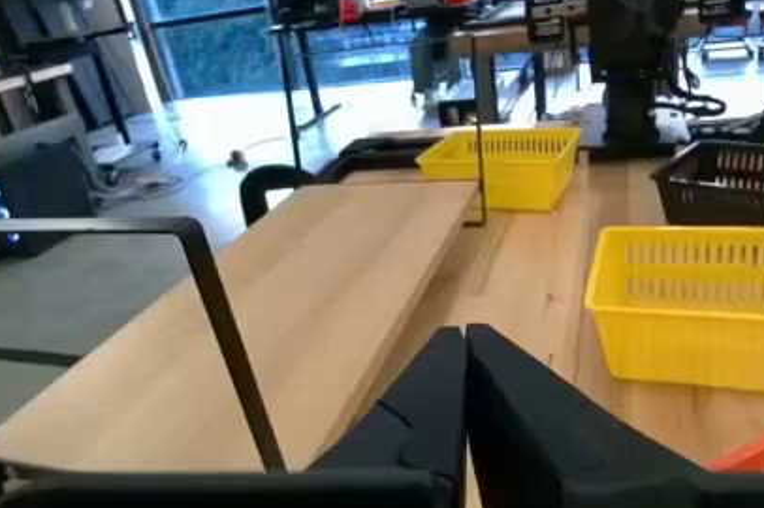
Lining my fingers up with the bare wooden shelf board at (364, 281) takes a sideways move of 4 cm left.
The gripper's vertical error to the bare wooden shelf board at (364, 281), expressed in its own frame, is 12 cm down.
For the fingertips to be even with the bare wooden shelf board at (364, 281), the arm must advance 31 cm.
